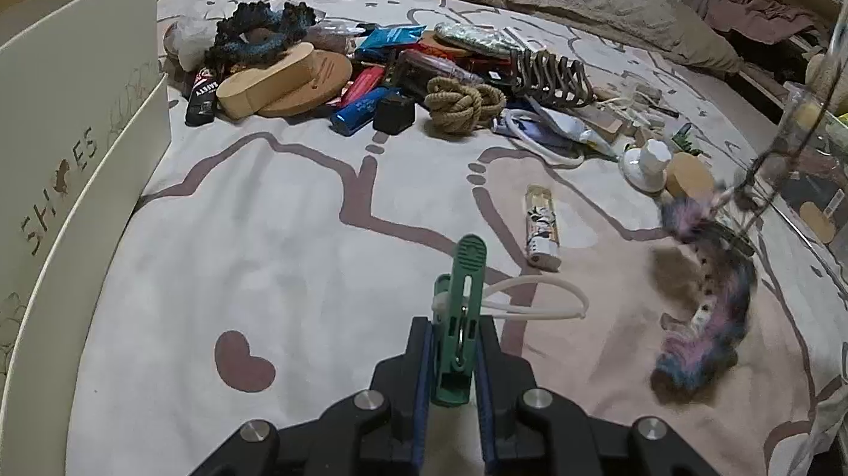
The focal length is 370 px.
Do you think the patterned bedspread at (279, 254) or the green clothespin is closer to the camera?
green clothespin

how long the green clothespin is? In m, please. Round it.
0.05

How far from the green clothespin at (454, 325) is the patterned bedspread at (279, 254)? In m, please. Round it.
0.11

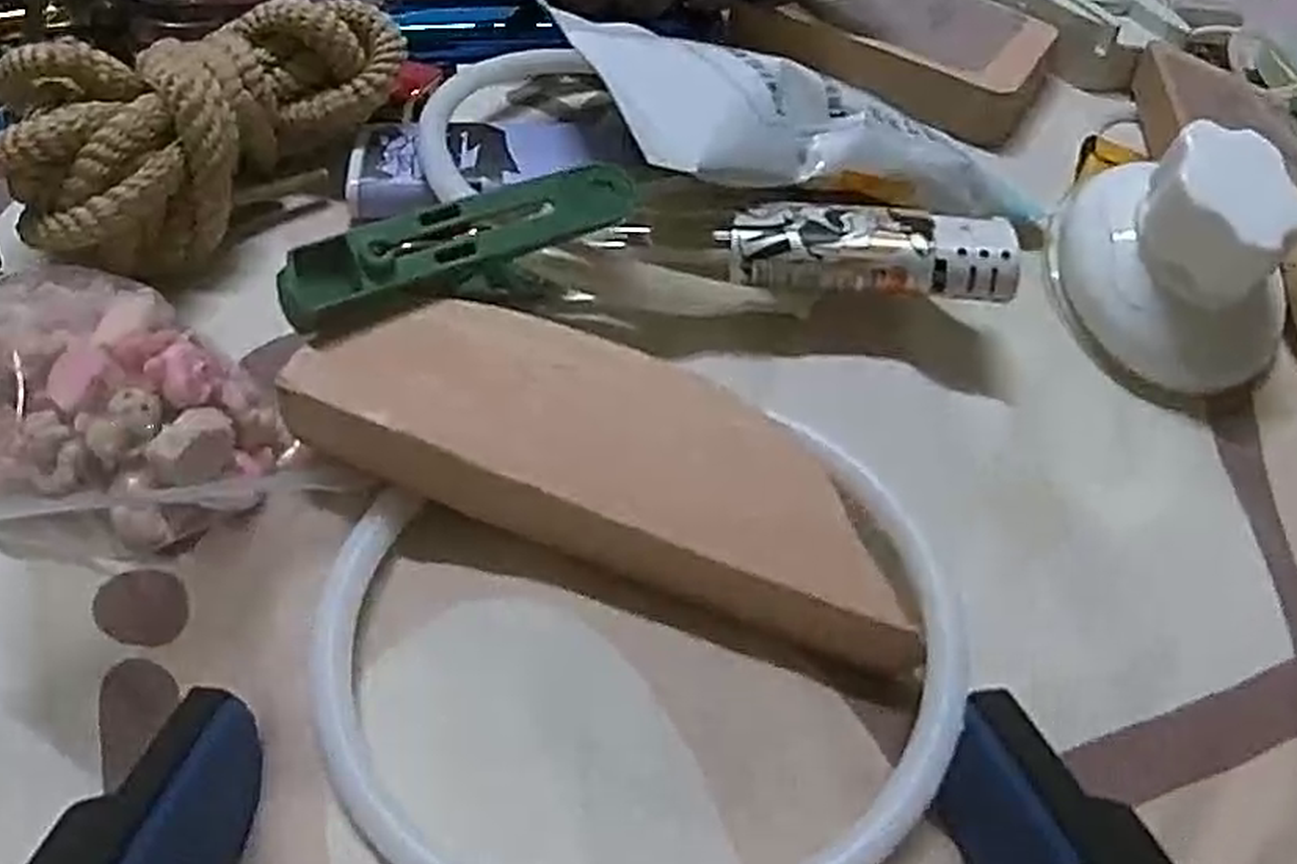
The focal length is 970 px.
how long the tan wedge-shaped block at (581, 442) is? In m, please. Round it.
0.08

